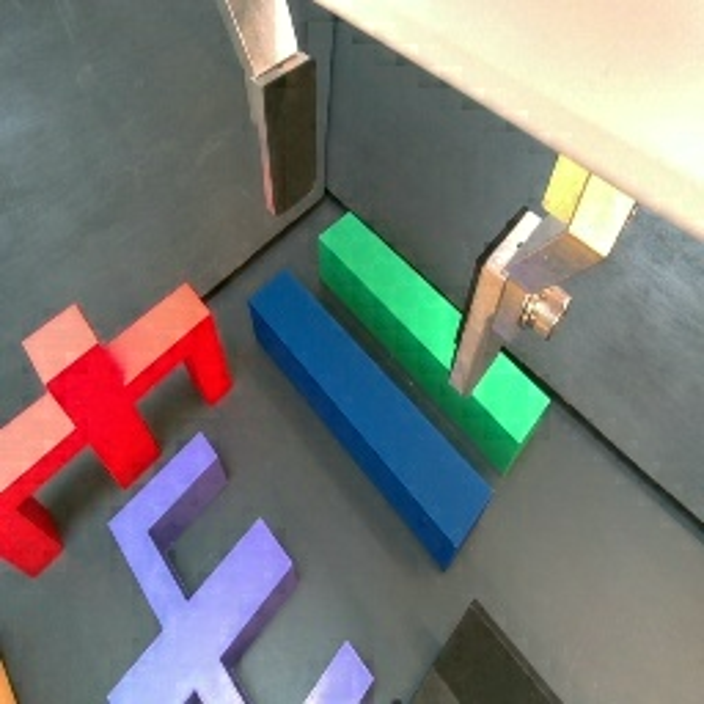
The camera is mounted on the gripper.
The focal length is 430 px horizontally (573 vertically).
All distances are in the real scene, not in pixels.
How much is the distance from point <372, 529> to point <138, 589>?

approx. 6.0 in

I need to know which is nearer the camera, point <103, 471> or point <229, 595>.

point <229, 595>

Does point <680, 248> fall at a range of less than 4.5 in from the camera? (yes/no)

no

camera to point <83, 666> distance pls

approx. 9.8 in

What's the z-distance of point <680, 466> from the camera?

approx. 11.3 in

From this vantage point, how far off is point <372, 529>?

approx. 11.3 in

